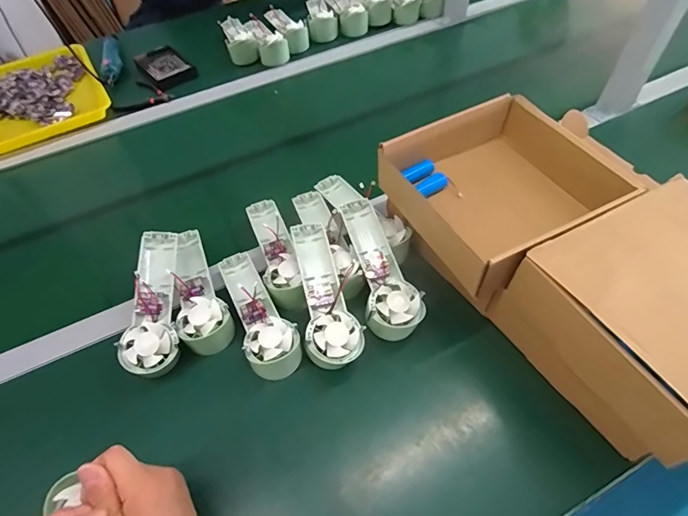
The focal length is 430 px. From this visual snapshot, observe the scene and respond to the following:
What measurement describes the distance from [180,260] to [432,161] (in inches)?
13.98

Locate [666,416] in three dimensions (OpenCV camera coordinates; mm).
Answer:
(296, 147, 422)

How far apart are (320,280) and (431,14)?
795 mm

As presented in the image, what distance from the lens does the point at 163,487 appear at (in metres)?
0.33

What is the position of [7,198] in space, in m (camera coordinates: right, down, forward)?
(-0.622, -0.110, 0.747)

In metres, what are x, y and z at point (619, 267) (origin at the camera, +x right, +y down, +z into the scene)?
(0.239, 0.008, 0.396)

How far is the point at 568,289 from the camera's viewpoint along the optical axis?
1.263 feet

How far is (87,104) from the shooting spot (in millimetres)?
831

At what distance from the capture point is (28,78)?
835 mm

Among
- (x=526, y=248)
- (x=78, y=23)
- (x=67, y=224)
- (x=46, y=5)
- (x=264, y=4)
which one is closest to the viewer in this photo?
(x=526, y=248)

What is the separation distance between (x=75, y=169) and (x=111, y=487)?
0.66 meters

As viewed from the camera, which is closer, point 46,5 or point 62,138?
point 62,138

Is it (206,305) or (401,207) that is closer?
(206,305)

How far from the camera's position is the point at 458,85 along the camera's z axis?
0.79m

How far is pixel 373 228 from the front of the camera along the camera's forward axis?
21.20 inches

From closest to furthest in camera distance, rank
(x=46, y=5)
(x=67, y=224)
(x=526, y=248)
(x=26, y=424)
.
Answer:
(x=526, y=248) < (x=26, y=424) < (x=67, y=224) < (x=46, y=5)

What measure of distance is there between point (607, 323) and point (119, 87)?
0.92m

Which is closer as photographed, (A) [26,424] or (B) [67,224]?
(A) [26,424]

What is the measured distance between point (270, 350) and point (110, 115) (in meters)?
0.62

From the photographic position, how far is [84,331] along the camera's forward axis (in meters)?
0.52

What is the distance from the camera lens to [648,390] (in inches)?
17.16

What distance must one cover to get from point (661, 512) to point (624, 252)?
100.3 cm

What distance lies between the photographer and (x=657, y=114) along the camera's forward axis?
767 millimetres
